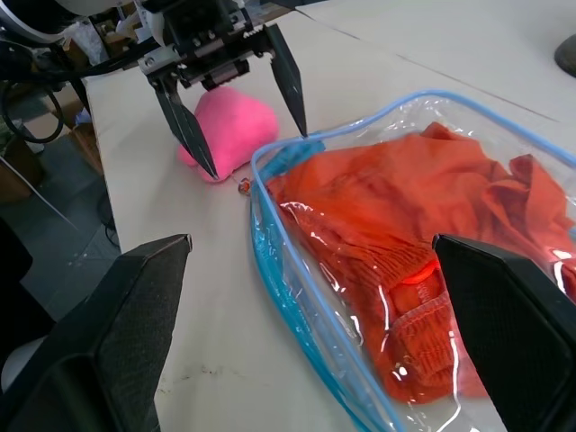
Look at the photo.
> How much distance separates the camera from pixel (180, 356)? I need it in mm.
215 mm
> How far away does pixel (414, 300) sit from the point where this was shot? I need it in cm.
19.1 cm
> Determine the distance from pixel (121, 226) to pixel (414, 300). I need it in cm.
23.6 cm
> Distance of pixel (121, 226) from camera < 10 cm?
no
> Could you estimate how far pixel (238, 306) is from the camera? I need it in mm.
230 mm
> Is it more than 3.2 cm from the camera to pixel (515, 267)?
yes
